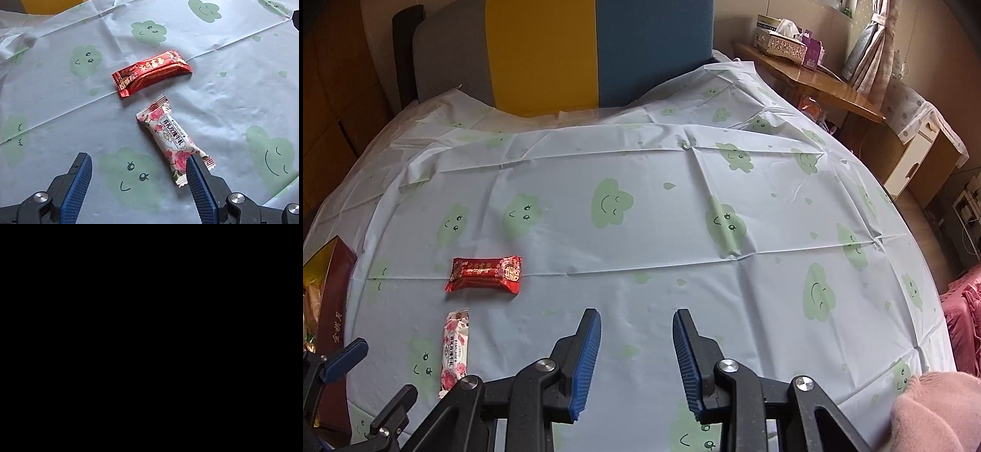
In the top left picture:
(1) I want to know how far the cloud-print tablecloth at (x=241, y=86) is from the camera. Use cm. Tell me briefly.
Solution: Roughly 19.3 cm.
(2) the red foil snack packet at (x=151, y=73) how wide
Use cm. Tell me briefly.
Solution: Best guess: 2.8 cm.
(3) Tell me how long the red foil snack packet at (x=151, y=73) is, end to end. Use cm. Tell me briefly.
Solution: Around 7.7 cm, longest side.
